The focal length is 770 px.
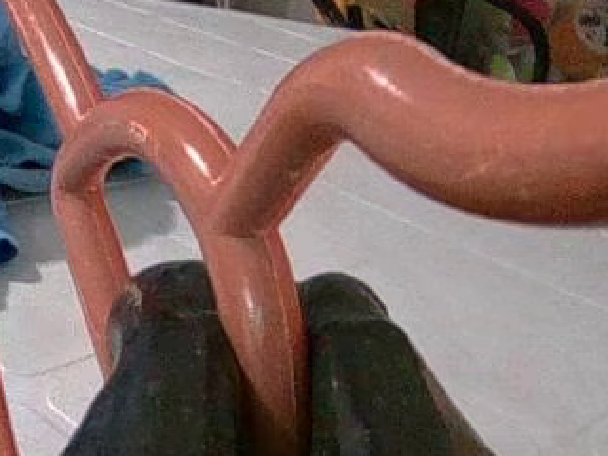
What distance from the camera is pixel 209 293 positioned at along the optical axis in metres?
0.079

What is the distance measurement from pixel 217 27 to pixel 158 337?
700mm

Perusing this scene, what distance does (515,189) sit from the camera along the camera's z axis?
55mm

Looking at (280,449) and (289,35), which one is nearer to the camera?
(280,449)

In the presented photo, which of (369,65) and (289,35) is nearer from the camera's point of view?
(369,65)

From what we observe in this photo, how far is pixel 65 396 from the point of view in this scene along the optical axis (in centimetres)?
20.9

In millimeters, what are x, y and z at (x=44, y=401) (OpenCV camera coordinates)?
(-72, 48, 204)

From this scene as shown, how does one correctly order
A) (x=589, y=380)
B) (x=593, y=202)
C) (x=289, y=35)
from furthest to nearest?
1. (x=289, y=35)
2. (x=589, y=380)
3. (x=593, y=202)

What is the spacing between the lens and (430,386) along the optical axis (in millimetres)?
71

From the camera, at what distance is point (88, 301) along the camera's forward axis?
4.32 inches

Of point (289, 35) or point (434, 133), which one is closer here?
point (434, 133)

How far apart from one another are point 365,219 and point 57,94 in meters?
0.279

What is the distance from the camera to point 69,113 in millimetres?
105

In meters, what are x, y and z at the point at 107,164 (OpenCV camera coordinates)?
(-0.026, -0.009, 0.102)

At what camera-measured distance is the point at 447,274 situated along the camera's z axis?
0.342 meters

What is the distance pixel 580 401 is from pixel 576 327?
0.190 feet

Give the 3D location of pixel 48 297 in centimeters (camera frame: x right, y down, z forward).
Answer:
(-8.7, 2.3, 25.2)

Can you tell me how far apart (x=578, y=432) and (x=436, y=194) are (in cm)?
22.0

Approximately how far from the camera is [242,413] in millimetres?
67

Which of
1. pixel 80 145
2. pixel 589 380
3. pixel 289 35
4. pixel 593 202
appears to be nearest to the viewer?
pixel 593 202

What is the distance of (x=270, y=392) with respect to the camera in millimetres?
71

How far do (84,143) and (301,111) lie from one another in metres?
0.044

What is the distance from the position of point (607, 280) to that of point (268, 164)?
1.123ft
